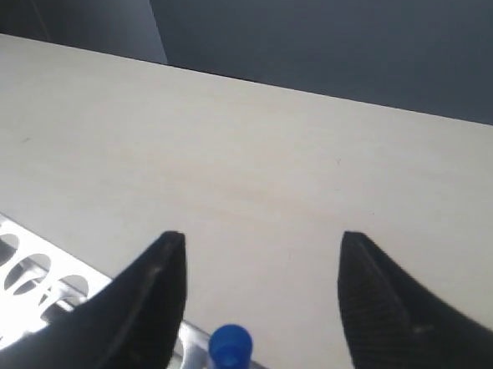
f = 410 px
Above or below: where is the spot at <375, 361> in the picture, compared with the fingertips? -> below
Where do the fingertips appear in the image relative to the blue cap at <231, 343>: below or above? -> above
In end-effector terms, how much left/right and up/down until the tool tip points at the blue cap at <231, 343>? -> 0.9 cm left, 1.1 cm down
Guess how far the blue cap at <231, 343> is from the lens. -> 10.5 cm
